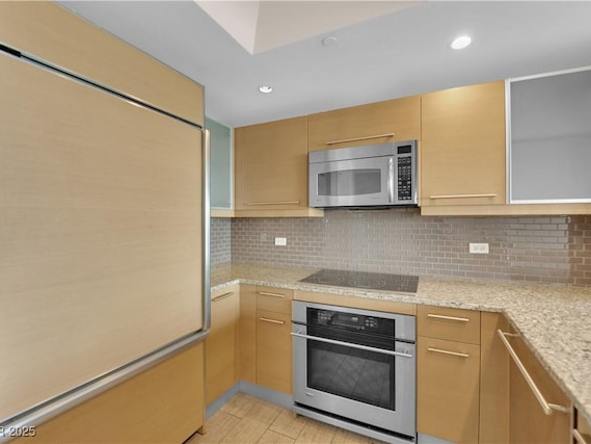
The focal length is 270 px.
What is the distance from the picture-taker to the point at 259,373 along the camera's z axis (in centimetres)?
197

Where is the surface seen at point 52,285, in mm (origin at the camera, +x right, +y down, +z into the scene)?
(-786, 207, 910)

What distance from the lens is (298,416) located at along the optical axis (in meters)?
1.83

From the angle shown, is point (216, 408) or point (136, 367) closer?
point (136, 367)

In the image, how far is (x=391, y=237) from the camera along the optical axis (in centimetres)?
214

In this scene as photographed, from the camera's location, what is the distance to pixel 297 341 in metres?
1.81

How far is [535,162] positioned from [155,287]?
6.99 feet

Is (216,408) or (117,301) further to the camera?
(216,408)

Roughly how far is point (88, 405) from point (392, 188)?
6.06 ft

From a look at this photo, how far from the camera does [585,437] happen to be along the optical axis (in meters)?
0.65

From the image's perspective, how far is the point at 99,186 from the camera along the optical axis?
1.04m

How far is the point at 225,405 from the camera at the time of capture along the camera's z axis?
1.97m

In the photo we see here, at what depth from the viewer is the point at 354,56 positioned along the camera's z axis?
57.5 inches

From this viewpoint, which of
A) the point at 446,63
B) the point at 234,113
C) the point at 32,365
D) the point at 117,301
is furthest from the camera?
the point at 234,113

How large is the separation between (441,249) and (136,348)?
199 cm

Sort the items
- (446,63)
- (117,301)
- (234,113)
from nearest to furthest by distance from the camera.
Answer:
(117,301) → (446,63) → (234,113)

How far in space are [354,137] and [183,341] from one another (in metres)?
1.68

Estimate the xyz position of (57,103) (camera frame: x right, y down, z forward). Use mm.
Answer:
(-783, -392, 926)

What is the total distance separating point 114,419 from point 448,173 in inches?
83.8

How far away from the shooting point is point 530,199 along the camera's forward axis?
1459 mm

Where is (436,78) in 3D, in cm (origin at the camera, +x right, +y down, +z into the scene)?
(93, -93, 168)

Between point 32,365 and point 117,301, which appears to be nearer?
point 32,365

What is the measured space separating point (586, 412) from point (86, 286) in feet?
4.96
